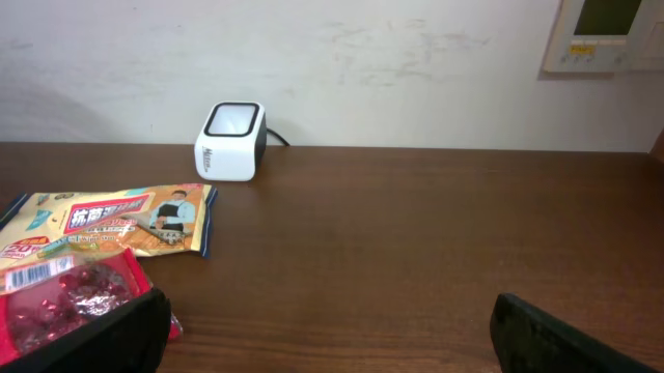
Q1. Would a left-to-right scan of this photo reach the red snack packet located at 60,290 before the white barcode scanner?
A1. yes

Q2. Does the red snack packet located at 60,290 fail to be farther from the camera than the white barcode scanner?
A2. yes

Q3. Trimming the image from the bottom edge upward, which of the red snack packet located at 60,290 or the white barcode scanner stays visible longer?
A3. the white barcode scanner

Q4. If someone looked at this image through the back of the sheet, on which side of the red snack packet located at 60,290 would they see the white barcode scanner, right or left?
A4. left

Q5. If the camera focused exactly on the white barcode scanner, would the red snack packet located at 60,290 be blurred because it lies in front of the focus or behind the focus?
A5. in front of the focus

